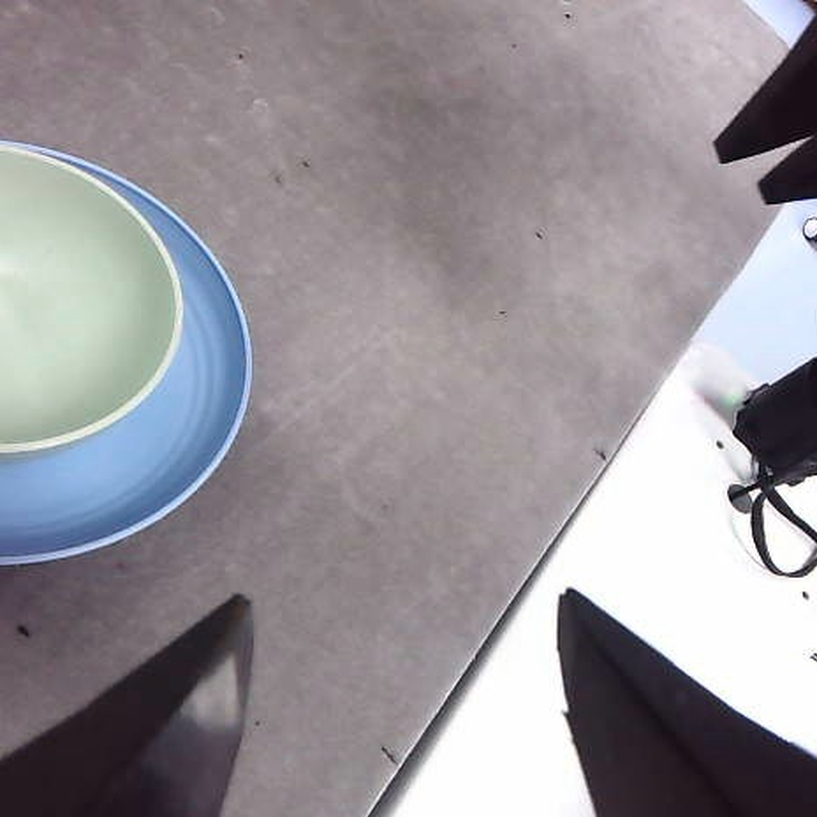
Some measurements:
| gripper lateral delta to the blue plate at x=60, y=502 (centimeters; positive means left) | +13.1 |
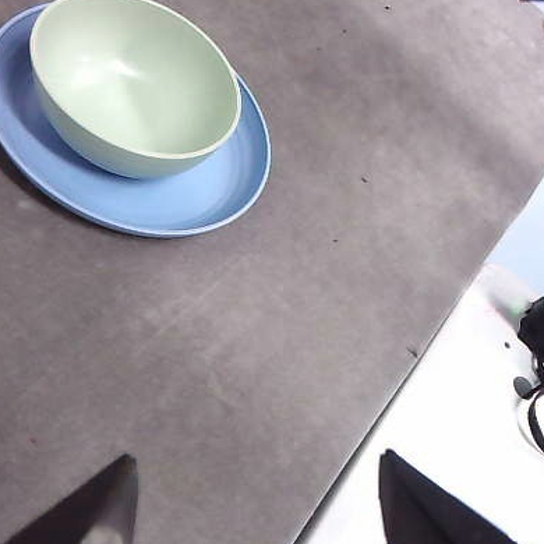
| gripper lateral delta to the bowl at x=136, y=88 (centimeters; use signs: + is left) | +9.3 |
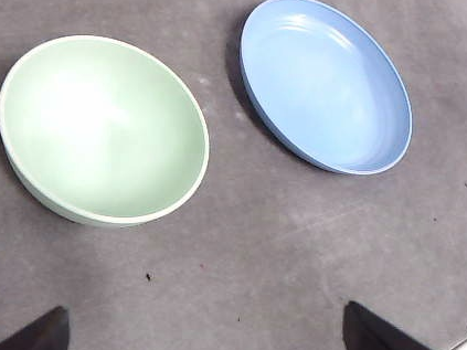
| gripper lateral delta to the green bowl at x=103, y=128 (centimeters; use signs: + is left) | +7.9 |
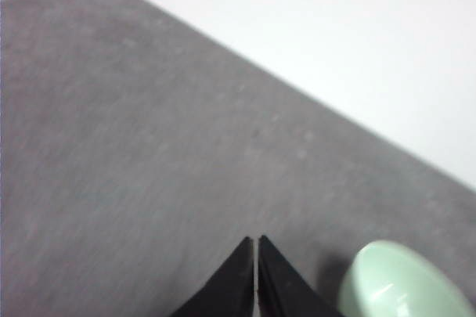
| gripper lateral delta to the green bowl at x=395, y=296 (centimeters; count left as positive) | -13.2 |
